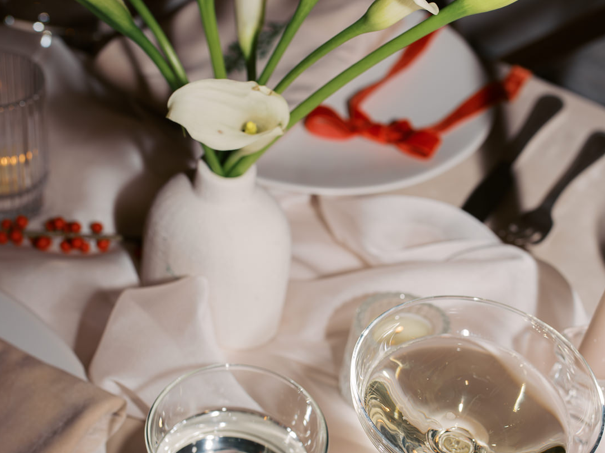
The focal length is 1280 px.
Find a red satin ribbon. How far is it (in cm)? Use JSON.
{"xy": [405, 128], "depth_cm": 77.2}
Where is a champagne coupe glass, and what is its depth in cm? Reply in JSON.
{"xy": [462, 435], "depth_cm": 54.7}
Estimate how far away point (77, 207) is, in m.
0.702
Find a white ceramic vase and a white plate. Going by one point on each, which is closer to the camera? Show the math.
White ceramic vase: pixel (222, 249), depth ≈ 60.3 cm
White plate: pixel (387, 103), depth ≈ 80.4 cm
Comparison: 60.3 < 80.4
Closer: white ceramic vase
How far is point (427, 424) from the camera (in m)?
0.548
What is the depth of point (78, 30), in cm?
81.8
